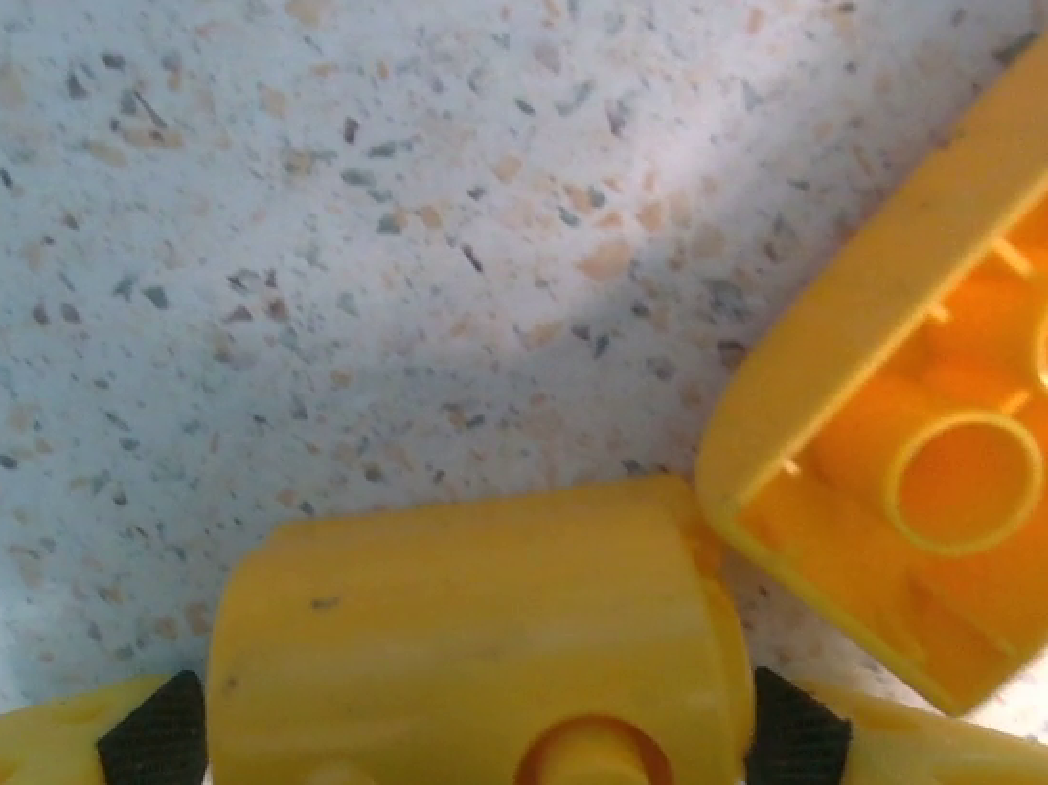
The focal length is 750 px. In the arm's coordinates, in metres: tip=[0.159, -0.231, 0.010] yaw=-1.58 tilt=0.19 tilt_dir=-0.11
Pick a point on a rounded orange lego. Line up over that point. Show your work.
Rounded orange lego: at (478, 694)
Going straight down, the gripper lands at: (475, 717)
Gap right in the picture: about 0.000 m
Gap up in the picture: about 0.022 m
Picture right, in the arm's axes = (cos(yaw), sin(yaw)) = (cos(-1.58), sin(-1.58)) = (-0.009, -1.000)
Picture up, in the arm's axes = (-sin(yaw), cos(yaw)) = (1.000, -0.009)
Move = gap right * picture right + gap up * picture up = 0.000 * (-0.009, -1.000) + 0.022 * (1.000, -0.009) = (0.022, 0.000) m
Goal = tip + move = (0.159, -0.231) + (0.022, 0.000) = (0.181, -0.231) m
Length of the move = sqrt(0.022^2 + 0.000^2) = 0.022 m
Lined up already (within 0.02 m)? 0.022 >= 0.02, so no
